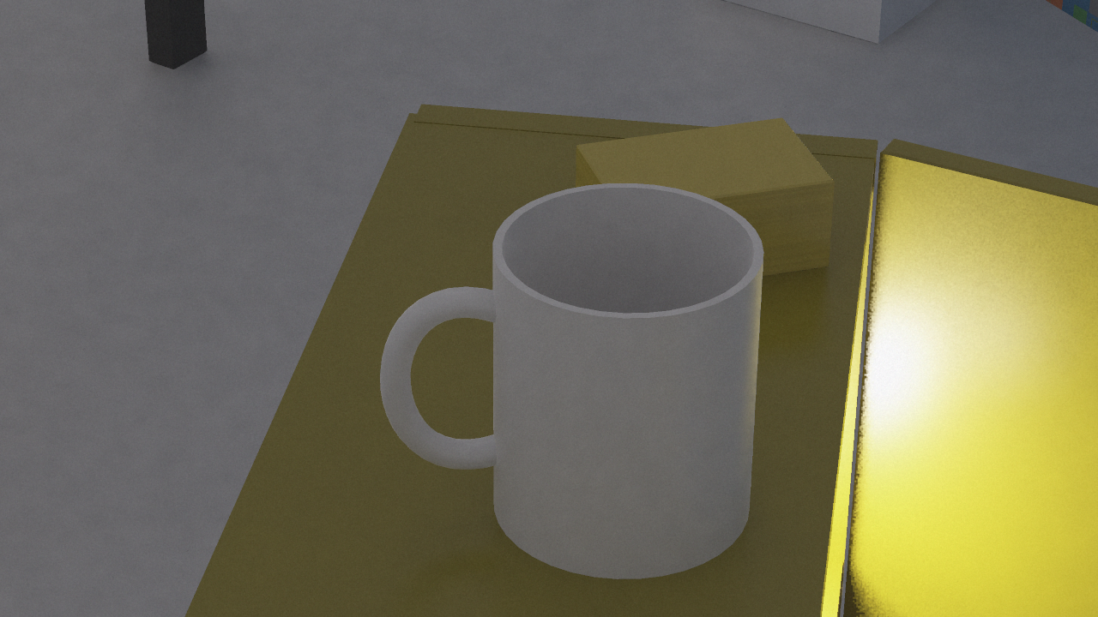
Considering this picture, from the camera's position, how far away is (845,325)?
1007 mm

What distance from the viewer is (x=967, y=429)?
117.0 centimetres

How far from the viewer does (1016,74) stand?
13.599ft

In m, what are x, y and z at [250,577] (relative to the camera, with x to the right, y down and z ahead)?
(-0.096, 0.086, 0.871)

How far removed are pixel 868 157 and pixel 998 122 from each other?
9.667 ft

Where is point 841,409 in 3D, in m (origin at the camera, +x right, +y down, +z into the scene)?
(0.103, 0.036, 0.958)

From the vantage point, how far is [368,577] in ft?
2.861

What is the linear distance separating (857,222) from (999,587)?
217 mm

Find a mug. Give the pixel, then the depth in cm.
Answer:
(608,392), 83.6 cm

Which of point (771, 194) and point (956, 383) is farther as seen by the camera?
point (956, 383)

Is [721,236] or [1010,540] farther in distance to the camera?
[1010,540]

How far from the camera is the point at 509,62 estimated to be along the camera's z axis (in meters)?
4.168

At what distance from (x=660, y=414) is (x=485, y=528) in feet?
0.287

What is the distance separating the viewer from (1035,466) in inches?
45.72

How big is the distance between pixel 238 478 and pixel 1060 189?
86.62 inches

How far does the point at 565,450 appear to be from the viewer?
2.794 feet

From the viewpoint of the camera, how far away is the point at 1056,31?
4.279m

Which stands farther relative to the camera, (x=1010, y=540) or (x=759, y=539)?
(x=1010, y=540)
